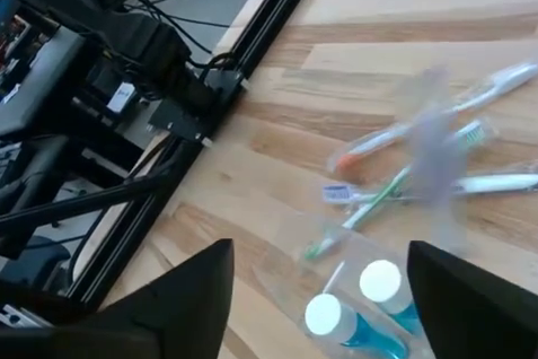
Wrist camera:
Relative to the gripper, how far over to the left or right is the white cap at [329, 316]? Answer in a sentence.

Centering the tool tip on the white cap at [329, 316] calls for a sideways translation of 13 mm to the right.

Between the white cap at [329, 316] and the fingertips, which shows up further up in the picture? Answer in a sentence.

The fingertips are further up in the picture.

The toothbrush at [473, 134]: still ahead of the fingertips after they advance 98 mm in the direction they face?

yes

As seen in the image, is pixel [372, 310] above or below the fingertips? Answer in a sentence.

Pixel [372, 310] appears below the fingertips in the image.

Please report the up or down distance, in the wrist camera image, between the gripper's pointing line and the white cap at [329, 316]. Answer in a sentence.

Aligning the fingers with the white cap at [329, 316], as seen in the wrist camera, takes a vertical move of 75 mm down.

